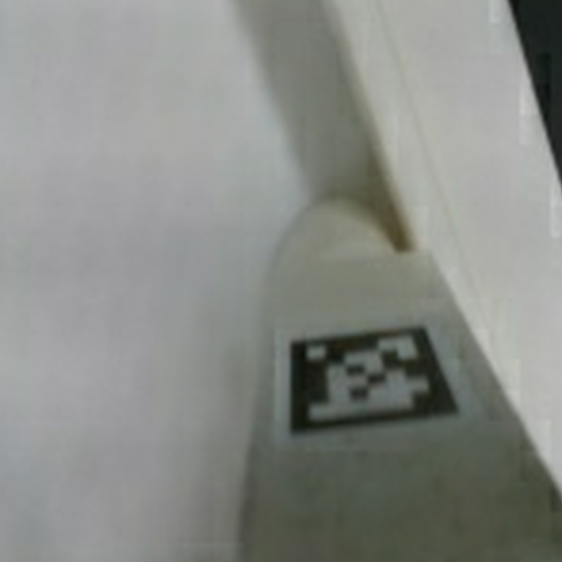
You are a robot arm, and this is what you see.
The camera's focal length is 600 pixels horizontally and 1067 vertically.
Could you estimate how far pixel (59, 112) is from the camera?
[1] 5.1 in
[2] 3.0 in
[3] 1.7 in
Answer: 1
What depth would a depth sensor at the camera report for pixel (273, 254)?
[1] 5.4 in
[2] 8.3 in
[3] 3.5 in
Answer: 1
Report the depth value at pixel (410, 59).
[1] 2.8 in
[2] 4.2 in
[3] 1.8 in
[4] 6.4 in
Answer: 2
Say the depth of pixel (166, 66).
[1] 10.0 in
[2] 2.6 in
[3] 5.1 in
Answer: 3
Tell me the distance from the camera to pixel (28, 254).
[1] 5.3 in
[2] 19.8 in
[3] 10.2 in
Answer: 1
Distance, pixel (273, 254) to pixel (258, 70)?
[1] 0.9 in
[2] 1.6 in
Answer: 1
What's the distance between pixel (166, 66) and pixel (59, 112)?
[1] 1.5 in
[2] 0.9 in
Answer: 2
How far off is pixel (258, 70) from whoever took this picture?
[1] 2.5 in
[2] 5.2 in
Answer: 2
